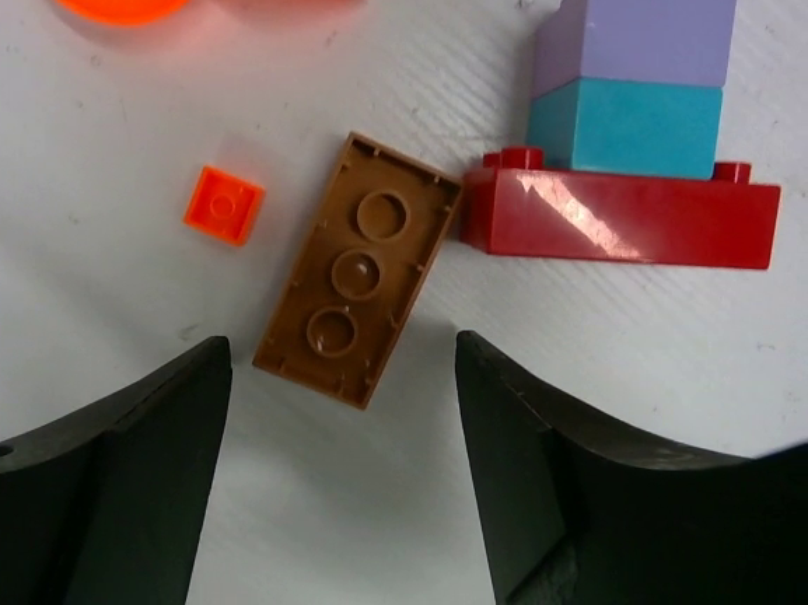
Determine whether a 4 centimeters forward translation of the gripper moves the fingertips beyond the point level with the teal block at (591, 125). Yep
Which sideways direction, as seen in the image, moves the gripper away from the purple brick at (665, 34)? left
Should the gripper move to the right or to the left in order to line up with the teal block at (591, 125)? right
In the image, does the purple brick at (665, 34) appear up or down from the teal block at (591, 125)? up
